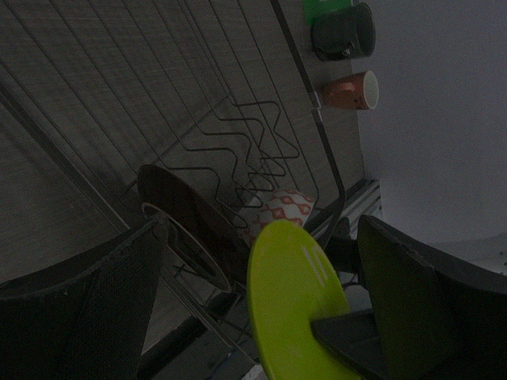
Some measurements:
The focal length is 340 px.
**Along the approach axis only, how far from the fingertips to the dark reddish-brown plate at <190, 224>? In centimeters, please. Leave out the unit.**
5.3

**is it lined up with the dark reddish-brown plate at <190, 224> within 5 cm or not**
no

